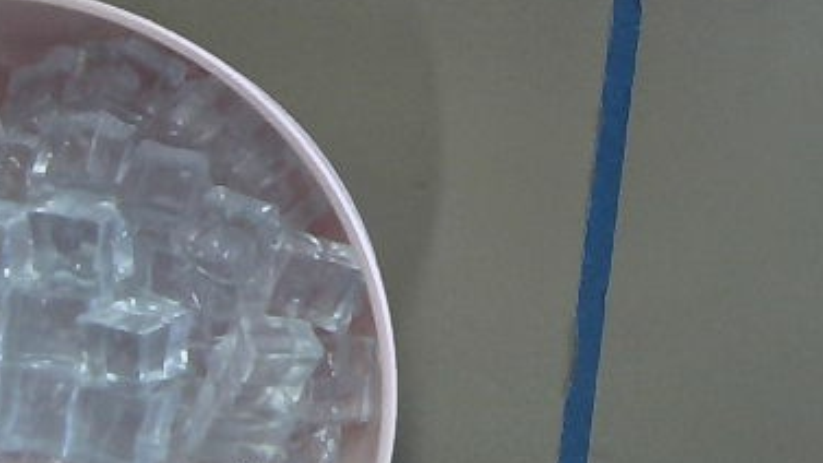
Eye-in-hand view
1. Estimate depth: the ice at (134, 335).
28.5cm
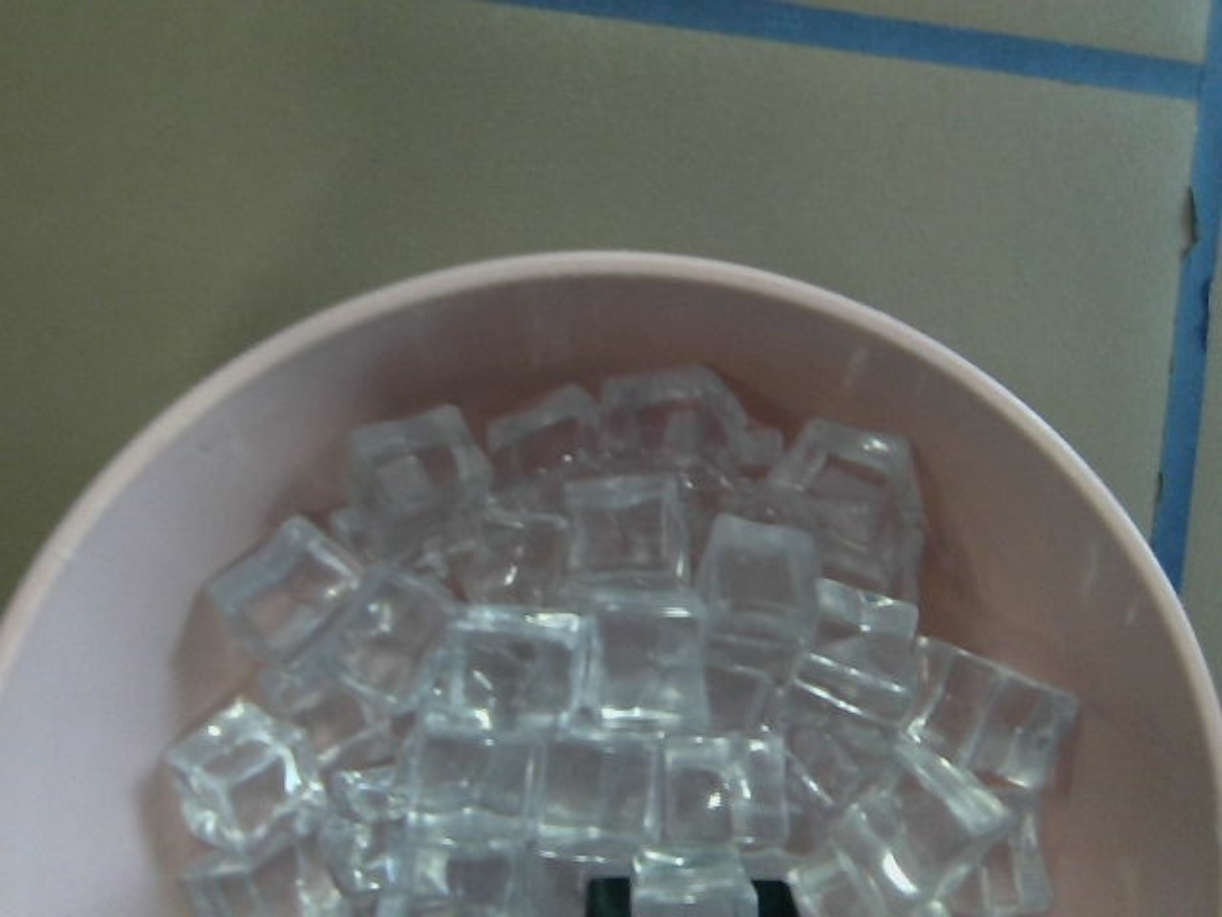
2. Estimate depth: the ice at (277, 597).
17.7cm
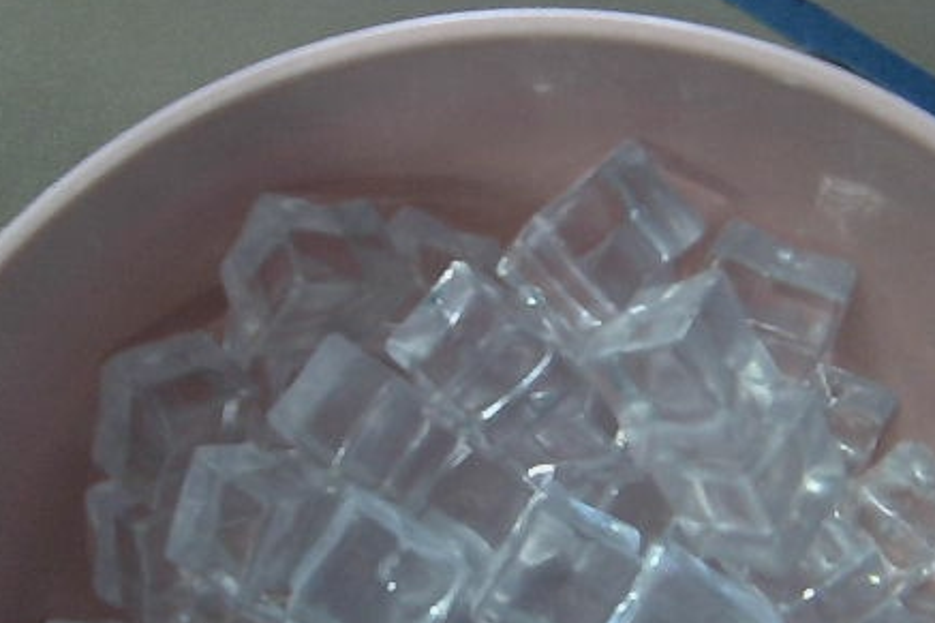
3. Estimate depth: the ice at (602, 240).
16.1cm
